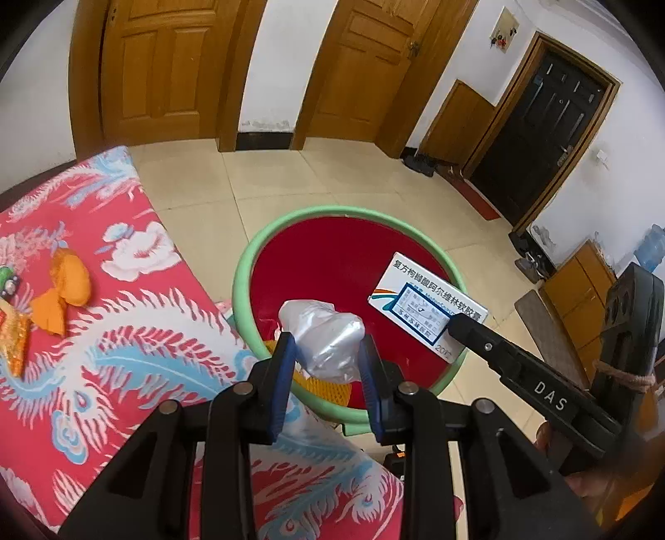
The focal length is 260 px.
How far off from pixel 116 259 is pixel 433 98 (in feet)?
7.046

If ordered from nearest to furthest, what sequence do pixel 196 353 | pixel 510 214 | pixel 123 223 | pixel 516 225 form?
pixel 196 353 → pixel 123 223 → pixel 516 225 → pixel 510 214

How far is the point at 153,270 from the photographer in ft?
0.523

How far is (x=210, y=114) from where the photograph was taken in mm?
1201

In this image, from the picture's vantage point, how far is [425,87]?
4.632 feet

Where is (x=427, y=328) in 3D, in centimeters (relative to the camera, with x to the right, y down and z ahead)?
(7.5, 4.1, 18.3)

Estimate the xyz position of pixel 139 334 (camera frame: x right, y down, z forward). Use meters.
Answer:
(-0.122, 0.039, 0.129)

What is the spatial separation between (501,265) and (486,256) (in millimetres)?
160

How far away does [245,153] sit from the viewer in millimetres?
1306

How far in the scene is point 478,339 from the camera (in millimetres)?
142

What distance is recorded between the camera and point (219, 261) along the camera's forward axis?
2.769 feet

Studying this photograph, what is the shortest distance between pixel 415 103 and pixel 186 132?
162.0 cm

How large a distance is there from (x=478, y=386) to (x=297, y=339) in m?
1.035

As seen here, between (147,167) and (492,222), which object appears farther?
(492,222)

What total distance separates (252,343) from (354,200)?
1.236m

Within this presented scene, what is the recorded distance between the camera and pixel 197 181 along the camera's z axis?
105.8cm

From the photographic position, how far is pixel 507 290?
1.318m

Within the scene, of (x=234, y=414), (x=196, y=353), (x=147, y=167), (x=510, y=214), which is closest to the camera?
(x=234, y=414)

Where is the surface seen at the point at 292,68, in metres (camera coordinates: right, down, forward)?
(-0.196, -1.095, 1.021)

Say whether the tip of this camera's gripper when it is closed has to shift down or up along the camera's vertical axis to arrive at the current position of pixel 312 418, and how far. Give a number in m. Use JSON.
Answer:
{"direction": "down", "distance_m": 0.050}

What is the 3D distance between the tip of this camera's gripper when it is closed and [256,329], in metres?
0.081

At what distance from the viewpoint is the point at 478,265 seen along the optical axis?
135.1cm

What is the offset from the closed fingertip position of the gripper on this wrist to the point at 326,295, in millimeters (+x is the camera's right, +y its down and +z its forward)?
(-5, -1, 293)

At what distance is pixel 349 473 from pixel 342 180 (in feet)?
4.795

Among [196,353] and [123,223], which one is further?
[123,223]

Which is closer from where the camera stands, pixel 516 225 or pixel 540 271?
pixel 540 271

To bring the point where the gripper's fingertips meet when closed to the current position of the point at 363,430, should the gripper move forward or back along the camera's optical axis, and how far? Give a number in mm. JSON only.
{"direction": "forward", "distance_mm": 55}
